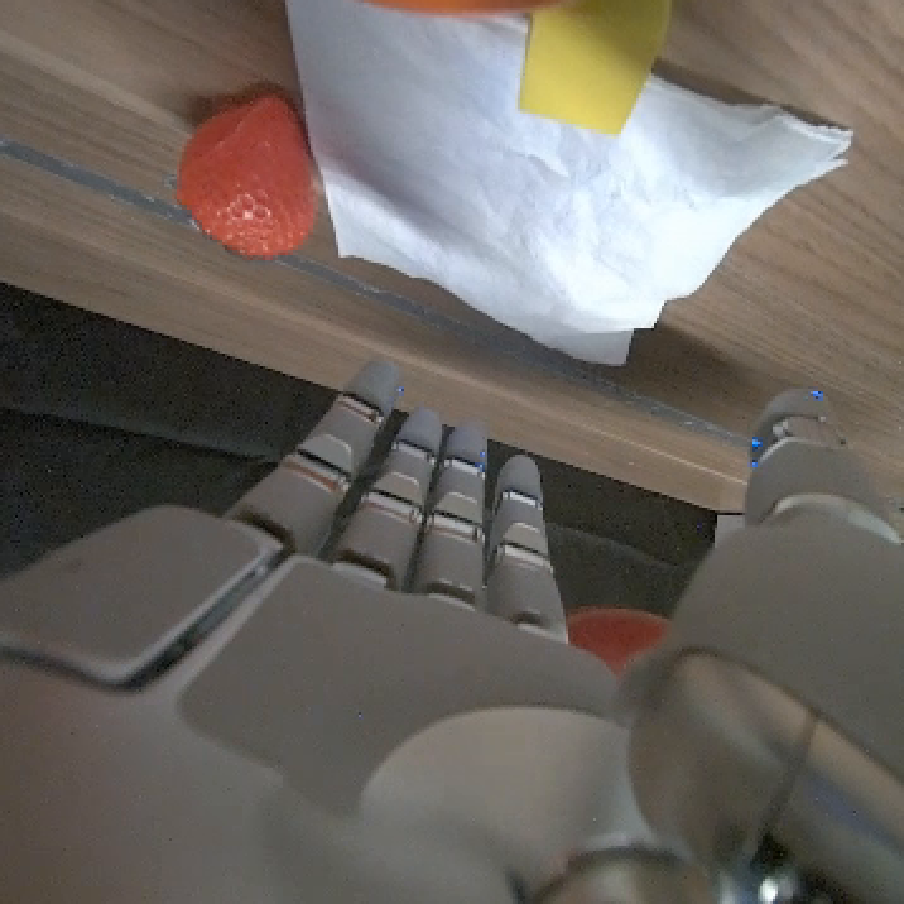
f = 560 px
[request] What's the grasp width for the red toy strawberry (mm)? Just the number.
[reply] 46
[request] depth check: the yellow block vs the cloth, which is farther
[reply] cloth
